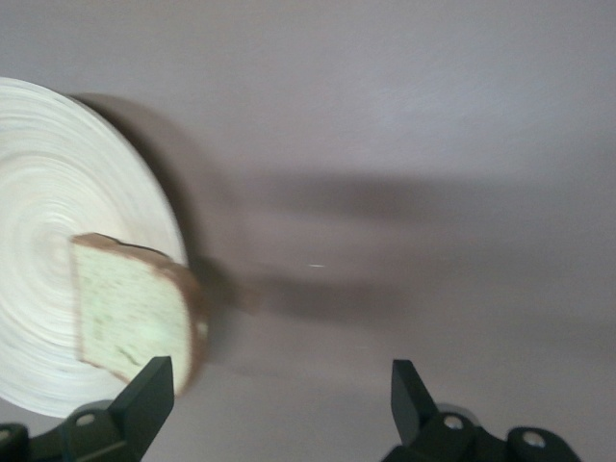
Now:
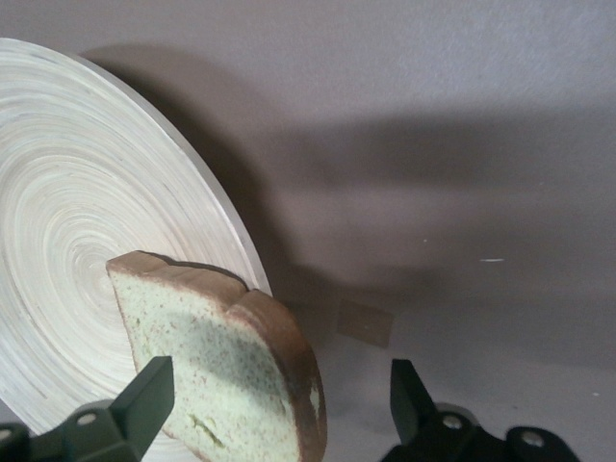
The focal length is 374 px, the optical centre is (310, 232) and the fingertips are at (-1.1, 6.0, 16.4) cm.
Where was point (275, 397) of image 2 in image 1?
[180, 325]
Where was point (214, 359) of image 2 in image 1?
[143, 303]
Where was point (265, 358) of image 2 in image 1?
[178, 301]
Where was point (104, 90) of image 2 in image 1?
[98, 128]
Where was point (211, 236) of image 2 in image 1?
[154, 229]
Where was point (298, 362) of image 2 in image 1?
[195, 306]
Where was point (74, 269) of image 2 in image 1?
[35, 241]
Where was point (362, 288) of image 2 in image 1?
[244, 275]
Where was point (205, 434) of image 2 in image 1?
[125, 357]
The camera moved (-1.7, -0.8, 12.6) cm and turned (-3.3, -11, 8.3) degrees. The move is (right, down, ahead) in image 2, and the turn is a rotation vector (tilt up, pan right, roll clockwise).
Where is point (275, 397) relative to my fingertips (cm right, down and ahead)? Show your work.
Match in image 1: (180, 325)
Lens distortion: small
With the camera's turn undone = (180, 325) rotated by (3.3, 11, -8.3) degrees = (269, 311)
Disparity in y = 311 - 397 = -86 px
Pixels from centre = 311 - 232 = 79 px
Depth = (focal length * move down - pixels from centre * move ahead) / disparity = (374 * (-0.8) - 79 * 12.6) / (-86) = (-299.2 - 995.4) / (-86) = -1294.6 / (-86) = 15.1 cm
Right of the camera = (x - centre x) * depth / focal length = (275 - 310) * 15.1 / 374 = -1.4 cm
Down from the camera = (y - centre y) * depth / focal length = (397 - 232) * 15.1 / 374 = 6.7 cm
From the fingertips = (right, down, depth) - fingertips = (-1.4, 6.7, 15.1) - (-1.1, 6.0, 16.4) = (-0.3, 0.7, -1.3) cm
Would the fingertips close on that exact spot? yes
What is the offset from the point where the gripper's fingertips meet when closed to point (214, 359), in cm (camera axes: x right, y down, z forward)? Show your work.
Match in image 1: (143, 303)
Lens distortion: small
With the camera's turn undone = (143, 303) rotated by (3.3, 11, -8.3) degrees = (234, 294)
Disparity in y = 294 - 359 = -65 px
Pixels from centre = 294 - 232 = 62 px
Depth = (focal length * move down - pixels from centre * move ahead) / disparity = (374 * (-0.8) - 62 * 12.6) / (-65) = (-299.2 - 781.2) / (-65) = -1080.4 / (-65) = 16.6 cm
Right of the camera = (x - centre x) * depth / focal length = (214 - 310) * 16.6 / 374 = -4.3 cm
Down from the camera = (y - centre y) * depth / focal length = (359 - 232) * 16.6 / 374 = 5.6 cm
From the fingertips = (right, down, depth) - fingertips = (-4.3, 5.6, 16.6) - (-1.1, 6.0, 16.4) = (-3.2, -0.4, 0.2) cm
Would the fingertips close on that exact spot? maybe
